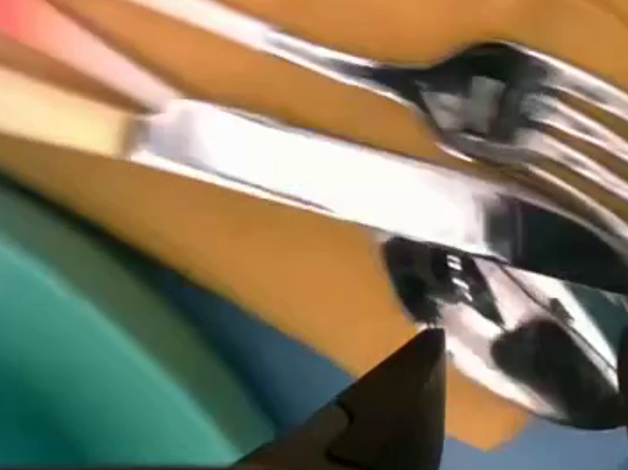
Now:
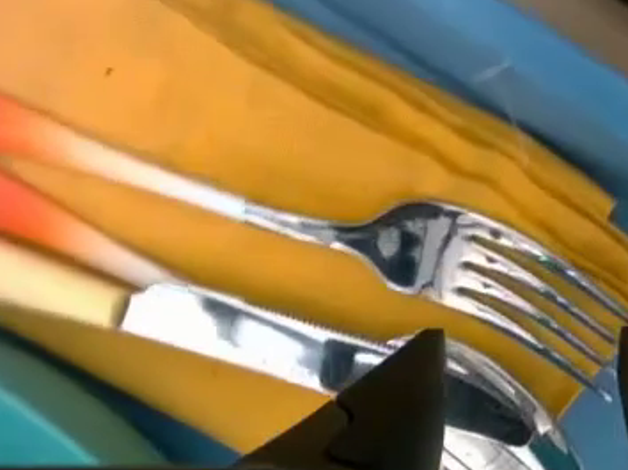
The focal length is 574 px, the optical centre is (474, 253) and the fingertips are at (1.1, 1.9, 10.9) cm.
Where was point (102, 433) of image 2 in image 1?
[117, 294]
